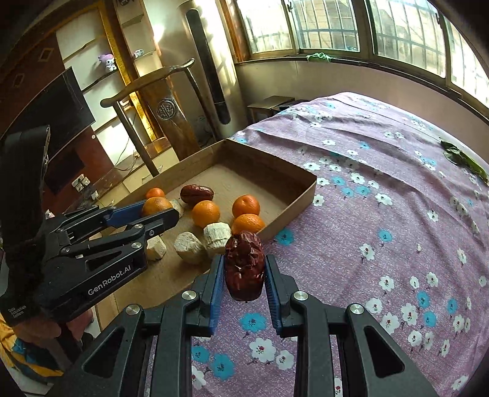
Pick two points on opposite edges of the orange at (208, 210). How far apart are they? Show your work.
Real size ≈ 3.5 cm
Endpoints: (192, 218), (218, 207)
Size in the image = sqrt((218 - 192)^2 + (218 - 207)^2) = 28 px
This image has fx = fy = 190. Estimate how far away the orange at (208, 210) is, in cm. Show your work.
Depth = focal length * real size / size in the image = 190 * 3.5 / 28 = 23.8 cm
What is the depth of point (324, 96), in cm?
117.2
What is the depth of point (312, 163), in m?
0.30
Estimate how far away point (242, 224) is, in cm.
19.4
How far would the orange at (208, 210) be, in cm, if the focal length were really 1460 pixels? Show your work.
Depth = focal length * real size / size in the image = 1460 * 3.5 / 28 = 182.5 cm
